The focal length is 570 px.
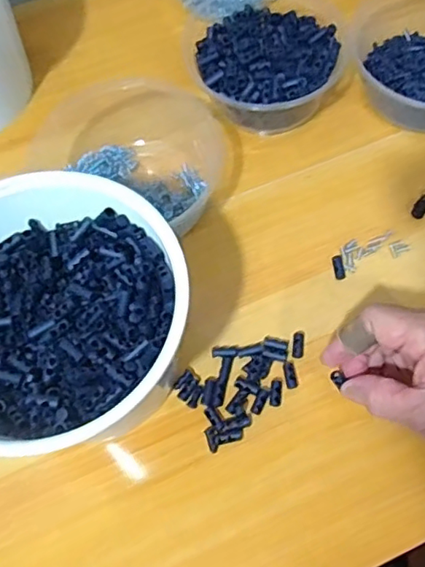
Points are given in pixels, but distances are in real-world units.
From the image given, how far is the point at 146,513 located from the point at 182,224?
0.724ft

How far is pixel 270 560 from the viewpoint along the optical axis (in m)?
0.357

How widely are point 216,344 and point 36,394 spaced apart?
0.451 feet

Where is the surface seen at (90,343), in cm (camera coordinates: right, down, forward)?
(-7.2, 3.8, 35.6)

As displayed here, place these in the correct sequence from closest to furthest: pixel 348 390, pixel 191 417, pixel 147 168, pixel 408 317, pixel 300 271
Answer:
pixel 408 317 → pixel 348 390 → pixel 191 417 → pixel 300 271 → pixel 147 168

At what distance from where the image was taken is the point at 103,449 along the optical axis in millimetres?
407

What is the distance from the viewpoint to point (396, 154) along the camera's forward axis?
48.3cm

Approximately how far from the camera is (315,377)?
40.9 centimetres

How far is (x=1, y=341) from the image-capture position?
1.255 ft

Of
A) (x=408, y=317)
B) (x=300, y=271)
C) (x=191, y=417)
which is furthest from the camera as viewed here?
(x=300, y=271)

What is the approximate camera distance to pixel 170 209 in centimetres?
47.0

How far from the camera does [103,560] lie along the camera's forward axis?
37.7 cm

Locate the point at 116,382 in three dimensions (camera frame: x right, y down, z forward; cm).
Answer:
(-5.4, 5.9, 34.0)

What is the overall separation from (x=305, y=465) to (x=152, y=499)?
4.22 inches

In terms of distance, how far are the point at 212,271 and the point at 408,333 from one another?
0.177m

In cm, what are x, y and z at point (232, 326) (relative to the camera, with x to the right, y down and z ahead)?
(1.8, 3.4, 43.6)

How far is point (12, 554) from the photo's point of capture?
0.387m

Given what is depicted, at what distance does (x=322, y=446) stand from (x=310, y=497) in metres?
0.036

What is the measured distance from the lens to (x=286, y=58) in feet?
1.542

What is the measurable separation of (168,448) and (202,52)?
1.061 ft

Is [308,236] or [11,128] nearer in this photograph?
[308,236]

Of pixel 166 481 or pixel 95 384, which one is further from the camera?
pixel 166 481

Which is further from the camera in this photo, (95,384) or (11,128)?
(11,128)
